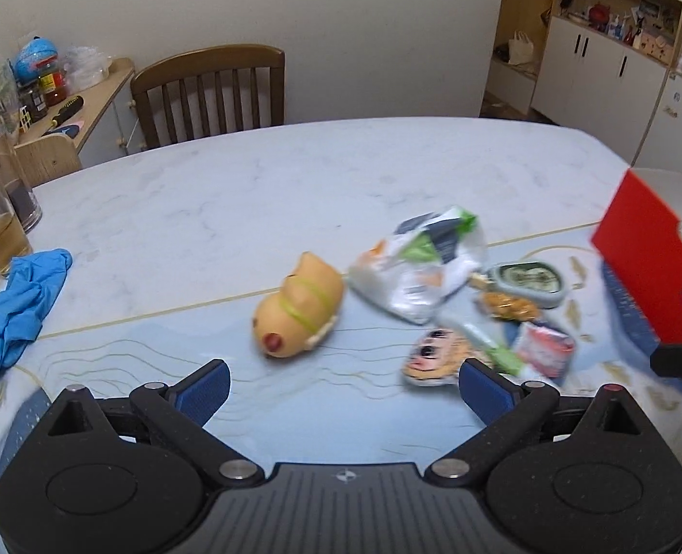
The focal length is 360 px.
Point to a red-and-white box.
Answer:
(657, 263)

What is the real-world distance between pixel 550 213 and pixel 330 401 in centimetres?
34.9

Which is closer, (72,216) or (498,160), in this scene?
(72,216)

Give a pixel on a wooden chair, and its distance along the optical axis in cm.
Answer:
(211,63), 84.9 cm

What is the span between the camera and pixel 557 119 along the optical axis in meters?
2.09

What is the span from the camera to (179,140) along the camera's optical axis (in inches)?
38.76

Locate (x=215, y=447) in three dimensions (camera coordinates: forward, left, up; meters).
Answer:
(0.068, 0.027, -0.036)

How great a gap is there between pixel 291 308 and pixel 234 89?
3.160 ft

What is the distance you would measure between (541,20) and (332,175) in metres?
2.81

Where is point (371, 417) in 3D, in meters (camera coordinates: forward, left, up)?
(0.227, -0.020, -0.093)

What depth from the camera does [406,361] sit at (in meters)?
0.26

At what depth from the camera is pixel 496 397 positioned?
102 millimetres

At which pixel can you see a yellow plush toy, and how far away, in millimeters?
(298,305), 234 millimeters

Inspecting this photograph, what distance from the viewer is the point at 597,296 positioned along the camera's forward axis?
303mm

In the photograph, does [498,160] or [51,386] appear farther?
[498,160]

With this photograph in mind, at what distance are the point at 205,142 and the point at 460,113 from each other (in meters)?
1.19

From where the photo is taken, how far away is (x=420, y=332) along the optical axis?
0.27 metres

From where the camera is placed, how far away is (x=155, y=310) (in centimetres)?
27.8

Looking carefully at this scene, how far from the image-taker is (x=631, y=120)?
1.49m

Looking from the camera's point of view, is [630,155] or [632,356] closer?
[632,356]
